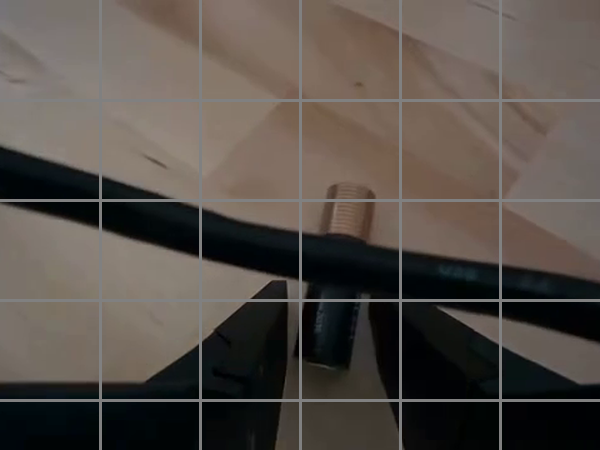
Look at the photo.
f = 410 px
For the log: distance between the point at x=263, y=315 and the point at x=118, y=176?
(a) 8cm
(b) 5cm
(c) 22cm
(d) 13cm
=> a
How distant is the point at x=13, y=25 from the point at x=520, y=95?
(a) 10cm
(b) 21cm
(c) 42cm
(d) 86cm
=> b
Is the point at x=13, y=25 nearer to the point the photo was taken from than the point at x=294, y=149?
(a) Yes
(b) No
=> b
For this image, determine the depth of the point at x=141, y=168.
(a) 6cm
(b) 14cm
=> b
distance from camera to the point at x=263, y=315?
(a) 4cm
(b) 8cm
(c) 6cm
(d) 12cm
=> b
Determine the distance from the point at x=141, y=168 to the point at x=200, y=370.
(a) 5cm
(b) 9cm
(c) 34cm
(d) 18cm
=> b
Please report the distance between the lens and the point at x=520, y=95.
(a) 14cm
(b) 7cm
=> a
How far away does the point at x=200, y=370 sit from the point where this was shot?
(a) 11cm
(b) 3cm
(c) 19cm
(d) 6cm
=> d
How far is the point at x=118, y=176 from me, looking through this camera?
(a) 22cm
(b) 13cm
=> b
